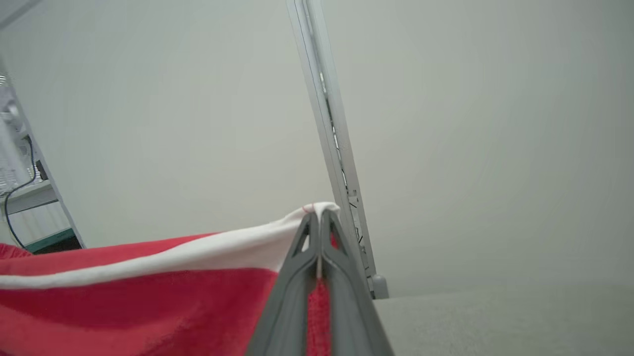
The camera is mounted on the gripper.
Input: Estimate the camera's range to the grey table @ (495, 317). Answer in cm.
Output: 32.5
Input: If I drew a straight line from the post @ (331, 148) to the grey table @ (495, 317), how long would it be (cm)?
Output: 42.1
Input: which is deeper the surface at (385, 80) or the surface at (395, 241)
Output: surface at (395, 241)
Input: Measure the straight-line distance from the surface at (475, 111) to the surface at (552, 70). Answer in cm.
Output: 15.3
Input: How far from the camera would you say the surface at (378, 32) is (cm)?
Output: 50.6
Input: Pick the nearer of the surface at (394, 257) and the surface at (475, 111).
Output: surface at (475, 111)
